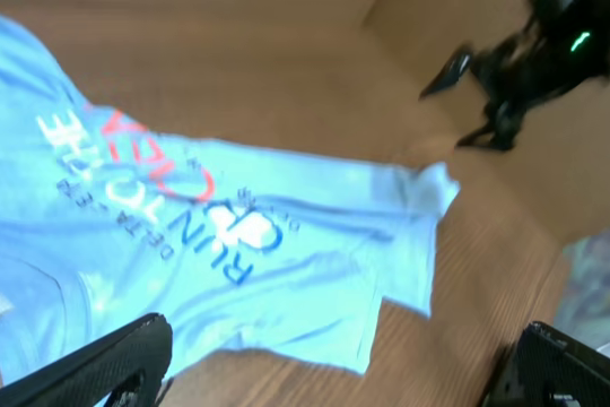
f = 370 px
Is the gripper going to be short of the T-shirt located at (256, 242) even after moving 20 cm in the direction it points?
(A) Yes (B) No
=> A
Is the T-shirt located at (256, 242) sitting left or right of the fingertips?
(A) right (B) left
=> B
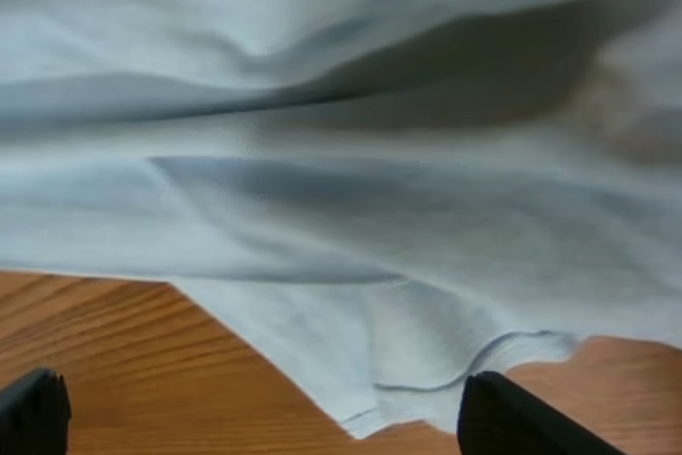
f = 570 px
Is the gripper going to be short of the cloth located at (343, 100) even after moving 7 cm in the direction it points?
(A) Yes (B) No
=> A
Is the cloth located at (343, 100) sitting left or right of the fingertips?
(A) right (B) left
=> A
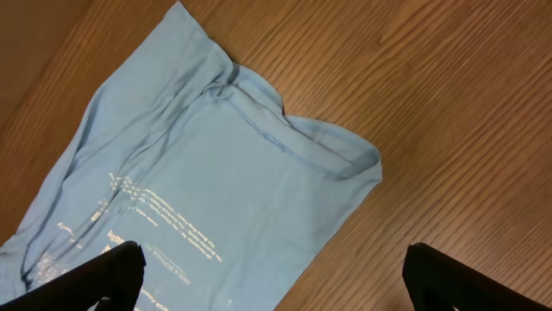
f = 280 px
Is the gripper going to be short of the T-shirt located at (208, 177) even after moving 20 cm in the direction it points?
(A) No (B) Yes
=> B
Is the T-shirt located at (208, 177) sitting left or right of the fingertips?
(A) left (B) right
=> A
